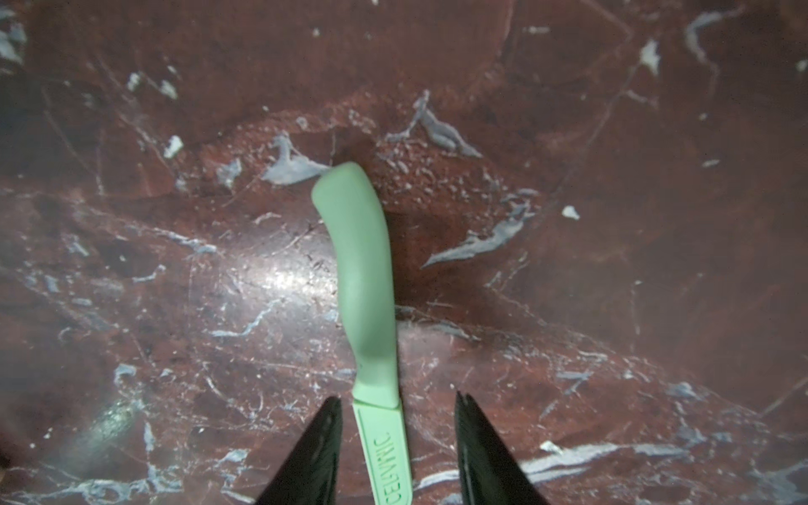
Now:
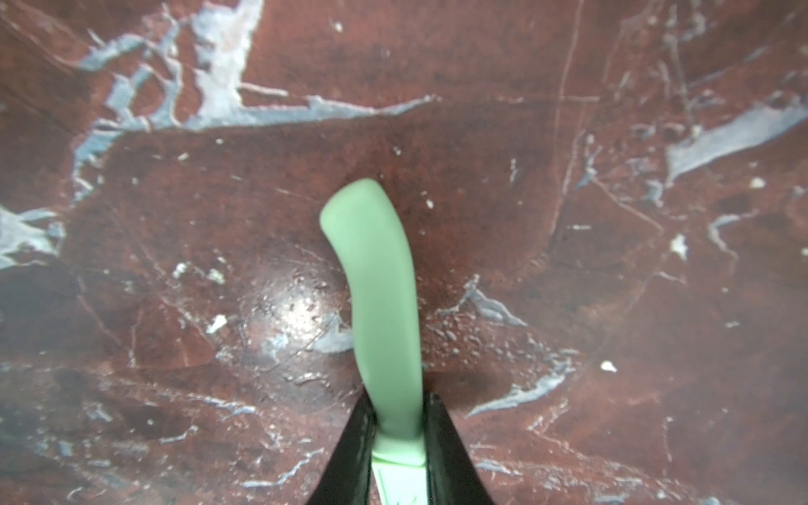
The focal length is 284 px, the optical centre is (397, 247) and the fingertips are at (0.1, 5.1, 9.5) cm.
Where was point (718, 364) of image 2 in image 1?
[692, 215]
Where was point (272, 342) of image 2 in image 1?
[226, 170]
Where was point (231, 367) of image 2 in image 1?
[191, 198]
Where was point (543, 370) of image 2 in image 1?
[500, 214]
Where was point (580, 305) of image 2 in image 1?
[538, 132]
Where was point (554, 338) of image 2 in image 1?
[510, 173]
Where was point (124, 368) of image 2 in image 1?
[93, 195]
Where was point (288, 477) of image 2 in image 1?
[252, 328]
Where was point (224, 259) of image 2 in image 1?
[174, 68]
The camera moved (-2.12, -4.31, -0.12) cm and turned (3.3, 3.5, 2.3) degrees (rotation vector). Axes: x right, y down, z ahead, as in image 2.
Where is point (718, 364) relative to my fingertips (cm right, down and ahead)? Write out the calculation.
Same point in image 1: (692, 215)
Lens distortion: small
Corrected for the turn = (692, 215) rotated by (-3.3, -3.5, -2.3) degrees = (655, 222)
Shift in y = 222 - 364 = -142 px
Pixels from centre = 222 - 247 = -25 px
Depth = (focal length * move down - pixels from centre * move ahead) / shift = (284 * (-4.31) - (-25) * (-0.12)) / (-142) = (-1224.04 - 3) / (-142) = -1227.04 / (-142) = 8.6 cm
Right of the camera ≈ 9.8 cm
Down from the camera ≈ 3.3 cm
From the fingertips = (right, down, depth) - fingertips = (9.8, 3.3, 8.6) - (0.1, 5.1, 9.5) = (9.7, -1.8, -0.9) cm
Is that point where the fingertips would close? no
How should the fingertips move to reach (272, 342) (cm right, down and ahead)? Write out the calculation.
Same point in image 1: (226, 170)
Lens distortion: small
Corrected for the turn = (226, 170) rotated by (-3.3, -3.5, -2.3) degrees = (201, 192)
Shift in y = 192 - 342 = -150 px
Pixels from centre = 192 - 247 = -55 px
Depth = (focal length * move down - pixels from centre * move ahead) / shift = (284 * (-4.31) - (-55) * (-0.12)) / (-150) = (-1224.04 - 6.6) / (-150) = -1230.64 / (-150) = 8.2 cm
Right of the camera ≈ -3.6 cm
Down from the camera ≈ 2.5 cm
From the fingertips = (right, down, depth) - fingertips = (-3.6, 2.5, 8.2) - (0.1, 5.1, 9.5) = (-3.7, -2.6, -1.3) cm
Is that point where the fingertips would close? no
